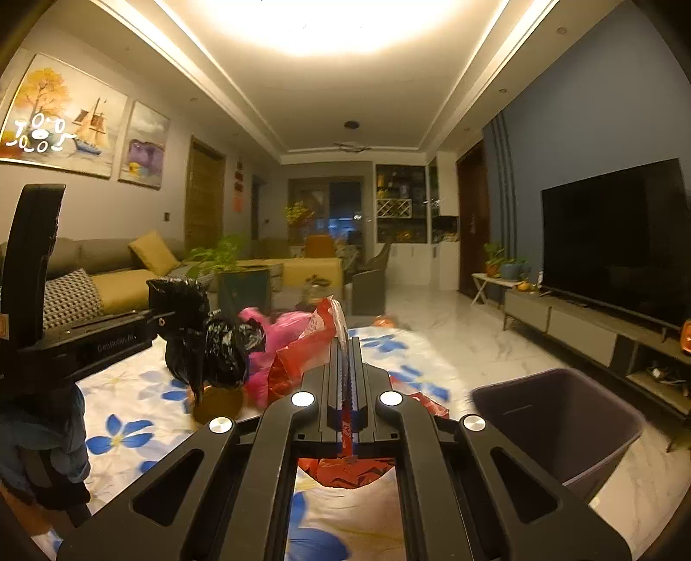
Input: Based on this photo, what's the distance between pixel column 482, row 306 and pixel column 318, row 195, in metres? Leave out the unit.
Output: 3.627
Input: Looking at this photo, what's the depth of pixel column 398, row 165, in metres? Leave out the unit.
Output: 4.726
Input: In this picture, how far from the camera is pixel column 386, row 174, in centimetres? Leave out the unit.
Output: 477.6
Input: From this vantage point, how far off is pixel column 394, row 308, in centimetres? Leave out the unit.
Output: 313.9
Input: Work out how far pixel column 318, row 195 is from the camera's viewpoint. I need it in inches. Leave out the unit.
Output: 198.0
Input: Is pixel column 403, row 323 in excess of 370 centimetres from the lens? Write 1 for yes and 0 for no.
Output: 0
